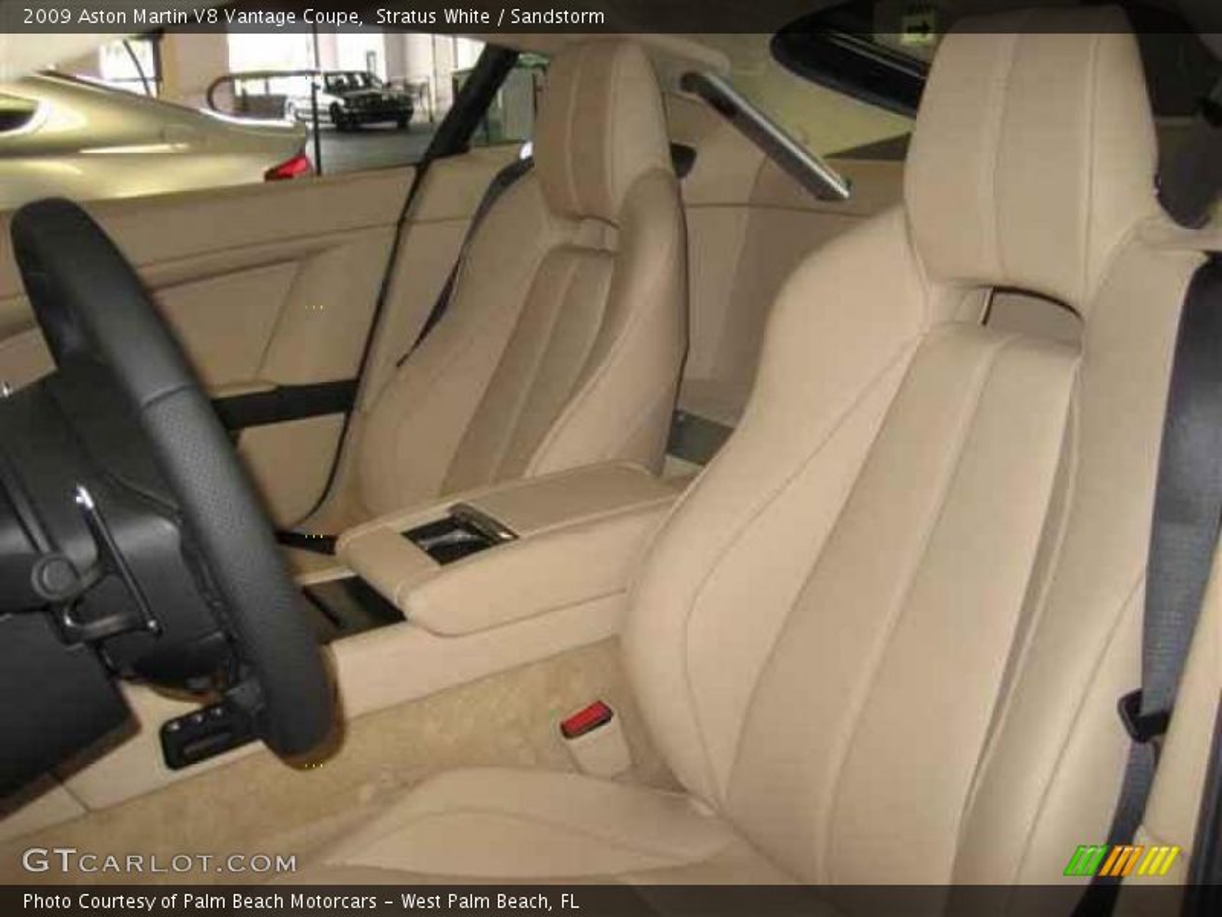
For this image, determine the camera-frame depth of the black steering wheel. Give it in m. approx. 1.30 metres
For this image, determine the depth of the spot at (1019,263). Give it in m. approx. 1.58 metres
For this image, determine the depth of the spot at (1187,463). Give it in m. approx. 1.41 metres
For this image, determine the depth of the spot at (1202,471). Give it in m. approx. 1.41 metres
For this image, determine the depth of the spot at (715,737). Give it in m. approx. 1.75 metres
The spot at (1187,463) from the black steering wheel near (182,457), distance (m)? approx. 0.69 metres
